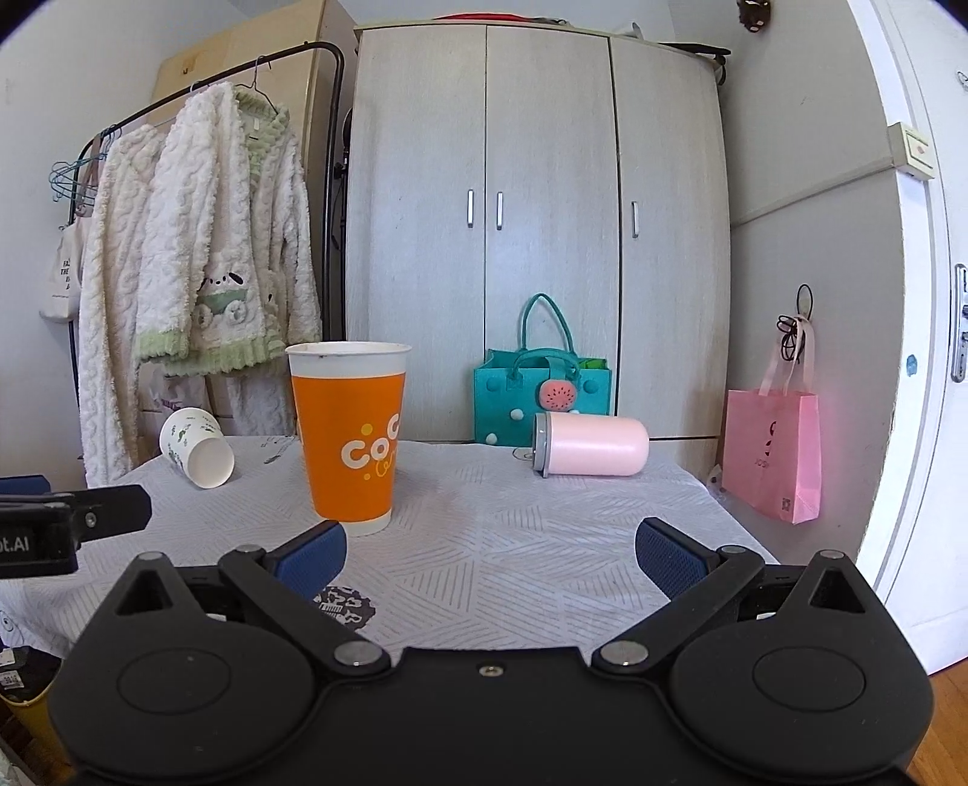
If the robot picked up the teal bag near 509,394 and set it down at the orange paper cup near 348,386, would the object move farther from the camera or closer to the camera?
closer
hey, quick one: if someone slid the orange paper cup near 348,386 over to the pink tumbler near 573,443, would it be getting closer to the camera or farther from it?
farther
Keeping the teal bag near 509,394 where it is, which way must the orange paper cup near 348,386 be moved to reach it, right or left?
right
